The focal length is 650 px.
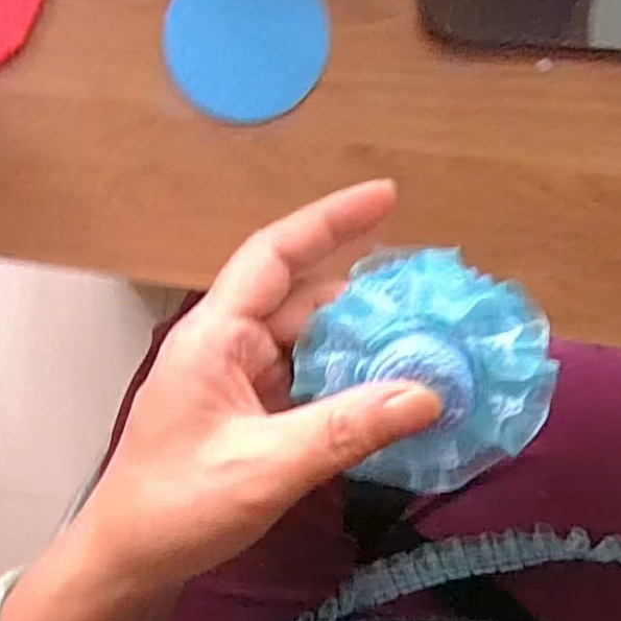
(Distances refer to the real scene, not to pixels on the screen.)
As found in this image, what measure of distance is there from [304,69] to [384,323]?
10.2 cm

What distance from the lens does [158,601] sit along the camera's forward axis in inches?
8.37

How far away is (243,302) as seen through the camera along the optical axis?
0.651ft

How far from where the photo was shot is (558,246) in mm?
252

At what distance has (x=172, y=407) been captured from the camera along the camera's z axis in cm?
19.2

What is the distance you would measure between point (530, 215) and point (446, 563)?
289 millimetres

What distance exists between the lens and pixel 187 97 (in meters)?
0.242

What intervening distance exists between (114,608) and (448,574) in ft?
1.004

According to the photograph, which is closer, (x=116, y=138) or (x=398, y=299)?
(x=398, y=299)

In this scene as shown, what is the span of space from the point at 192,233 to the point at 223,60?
63 mm

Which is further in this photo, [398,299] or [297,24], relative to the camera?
[297,24]

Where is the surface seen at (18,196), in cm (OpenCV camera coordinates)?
(-11.0, -4.3, 24.4)

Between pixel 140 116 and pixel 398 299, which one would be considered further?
pixel 140 116

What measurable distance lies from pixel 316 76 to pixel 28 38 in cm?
10.6

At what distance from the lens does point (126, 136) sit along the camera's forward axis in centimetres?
24.2

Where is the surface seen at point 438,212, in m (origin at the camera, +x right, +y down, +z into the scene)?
(0.048, -0.037, 0.250)

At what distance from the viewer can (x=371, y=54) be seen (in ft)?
0.803

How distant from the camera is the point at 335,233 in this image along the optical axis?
0.692 feet

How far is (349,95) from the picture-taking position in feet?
0.807

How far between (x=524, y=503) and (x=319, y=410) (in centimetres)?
33.8

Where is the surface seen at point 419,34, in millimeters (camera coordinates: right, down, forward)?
(39, -100, 246)
